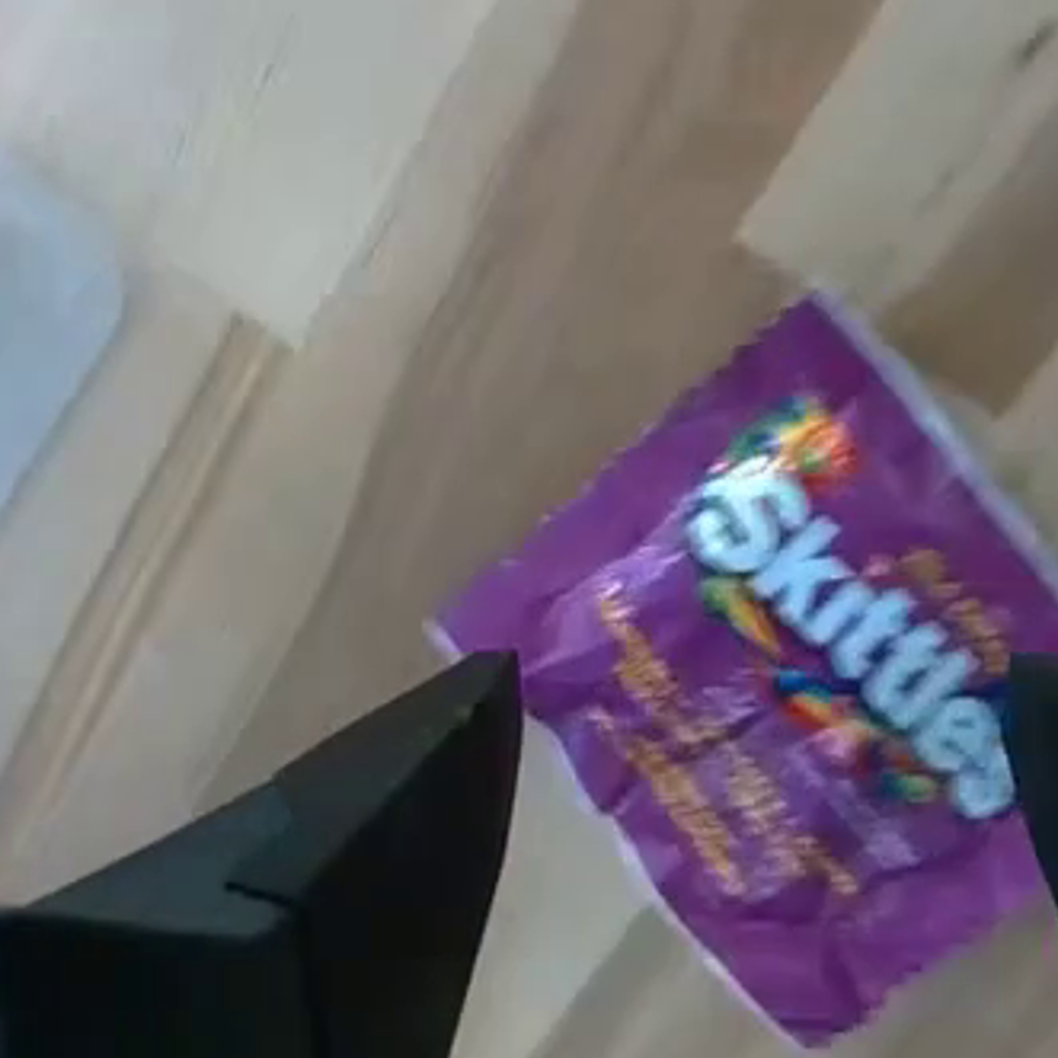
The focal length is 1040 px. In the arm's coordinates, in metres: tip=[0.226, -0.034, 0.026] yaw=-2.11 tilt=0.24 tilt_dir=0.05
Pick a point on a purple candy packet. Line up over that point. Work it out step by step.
Purple candy packet: at (775, 720)
Going straight down, the gripper lands at: (791, 630)
Error right in the image ≈ -0.003 m
Error up in the image ≈ -0.013 m
Image right, in the arm's axes = (cos(yaw), sin(yaw)) = (cos(-2.11), sin(-2.11)) = (-0.513, -0.858)
Image up, in the arm's axes = (-sin(yaw), cos(yaw)) = (0.858, -0.513)
Move = error right × image right + error up × image up = -0.003 × (-0.513, -0.858) + (-0.013) × (0.858, -0.513) = (-0.010, 0.009) m
Target = tip + move = (0.226, -0.034) + (-0.010, 0.009) = (0.216, -0.025) m
Distance to move = √((-0.010)² + 0.009²) = 0.013 m
Lined up already (within 0.02 m)? 0.013 < 0.02, so yes
